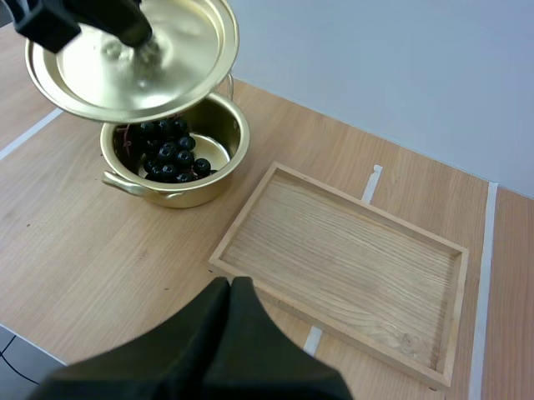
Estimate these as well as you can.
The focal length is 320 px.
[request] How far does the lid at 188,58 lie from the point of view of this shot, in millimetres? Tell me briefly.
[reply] The lid at 188,58 sits 264 millimetres from the camera.
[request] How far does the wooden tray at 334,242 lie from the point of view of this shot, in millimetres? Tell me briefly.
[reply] The wooden tray at 334,242 sits 382 millimetres from the camera.
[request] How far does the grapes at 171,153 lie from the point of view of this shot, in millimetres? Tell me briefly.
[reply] The grapes at 171,153 sits 375 millimetres from the camera.
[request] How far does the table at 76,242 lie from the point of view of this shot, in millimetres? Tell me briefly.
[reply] The table at 76,242 sits 359 millimetres from the camera.
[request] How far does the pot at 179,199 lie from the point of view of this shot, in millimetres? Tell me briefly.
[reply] The pot at 179,199 sits 364 millimetres from the camera.
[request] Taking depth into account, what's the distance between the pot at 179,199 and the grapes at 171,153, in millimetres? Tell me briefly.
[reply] As the crow flies, the pot at 179,199 to the grapes at 171,153 is 56 millimetres.
